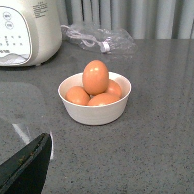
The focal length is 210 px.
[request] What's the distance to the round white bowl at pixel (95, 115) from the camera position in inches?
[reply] About 11.9 in.
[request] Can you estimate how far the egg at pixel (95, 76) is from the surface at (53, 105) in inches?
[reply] About 4.3 in.
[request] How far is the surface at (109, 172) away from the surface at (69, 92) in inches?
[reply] About 5.8 in.
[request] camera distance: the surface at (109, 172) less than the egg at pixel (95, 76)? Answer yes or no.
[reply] Yes.
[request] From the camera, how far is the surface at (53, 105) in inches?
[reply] About 15.0 in.
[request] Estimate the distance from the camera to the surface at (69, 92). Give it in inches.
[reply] About 13.4 in.
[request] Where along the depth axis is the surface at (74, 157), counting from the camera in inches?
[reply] About 10.7 in.
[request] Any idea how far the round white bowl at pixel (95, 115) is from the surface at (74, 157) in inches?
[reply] About 2.6 in.
